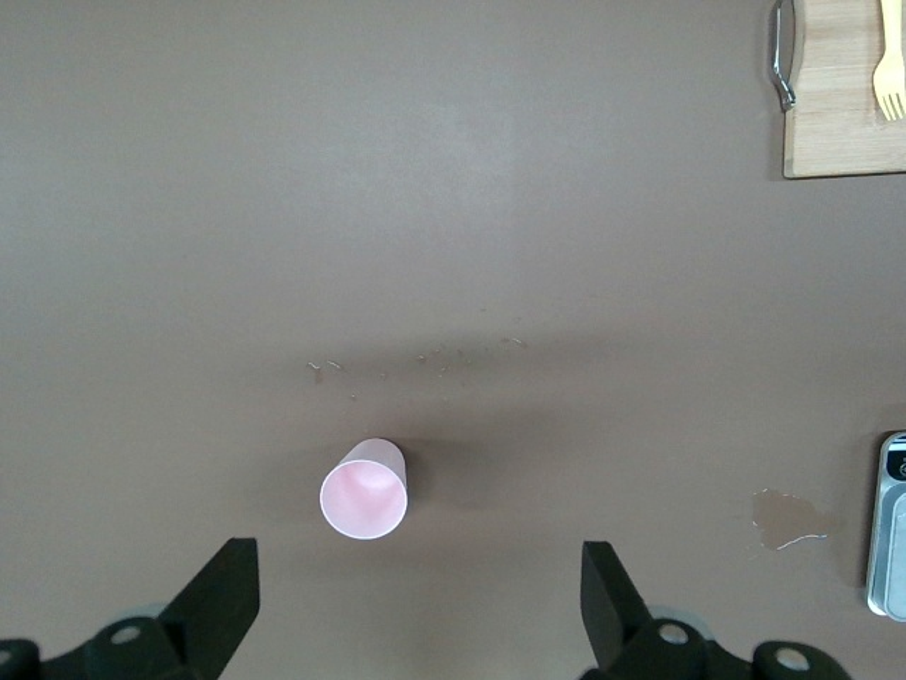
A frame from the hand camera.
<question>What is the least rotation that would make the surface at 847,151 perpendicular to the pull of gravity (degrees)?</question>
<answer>2</answer>
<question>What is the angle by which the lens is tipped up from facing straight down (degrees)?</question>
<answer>10</answer>
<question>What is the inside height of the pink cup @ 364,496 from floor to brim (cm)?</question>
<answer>7</answer>
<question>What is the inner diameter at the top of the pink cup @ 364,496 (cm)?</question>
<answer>7</answer>
